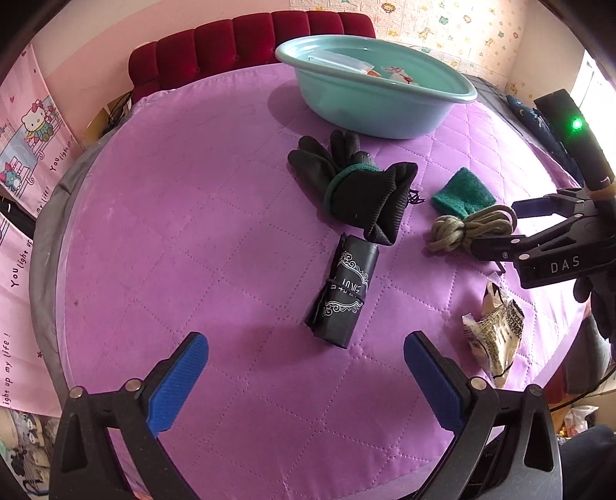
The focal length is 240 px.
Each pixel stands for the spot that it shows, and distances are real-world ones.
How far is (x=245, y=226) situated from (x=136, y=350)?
0.143m

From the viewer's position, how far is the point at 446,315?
0.540 feet

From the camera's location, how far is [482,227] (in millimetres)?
163

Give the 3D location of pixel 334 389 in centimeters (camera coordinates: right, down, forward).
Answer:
(2.1, 8.3, 14.5)

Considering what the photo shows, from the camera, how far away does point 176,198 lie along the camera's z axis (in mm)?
209

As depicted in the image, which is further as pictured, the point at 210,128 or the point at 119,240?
the point at 210,128

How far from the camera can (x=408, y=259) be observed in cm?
18.5

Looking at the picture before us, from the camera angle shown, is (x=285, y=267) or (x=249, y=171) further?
(x=249, y=171)

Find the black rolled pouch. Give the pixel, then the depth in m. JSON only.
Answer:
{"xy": [342, 292], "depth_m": 0.149}

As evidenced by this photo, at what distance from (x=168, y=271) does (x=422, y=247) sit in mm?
221

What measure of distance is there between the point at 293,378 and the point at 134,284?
0.158 meters

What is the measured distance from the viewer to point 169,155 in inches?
9.40

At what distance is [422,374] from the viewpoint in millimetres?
86

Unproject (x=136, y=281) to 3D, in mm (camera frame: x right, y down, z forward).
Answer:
(-149, 13, 173)

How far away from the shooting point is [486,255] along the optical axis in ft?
0.457

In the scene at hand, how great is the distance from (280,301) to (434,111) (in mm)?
254

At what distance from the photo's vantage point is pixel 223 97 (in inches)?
11.93

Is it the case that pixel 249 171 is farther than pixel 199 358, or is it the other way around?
pixel 249 171
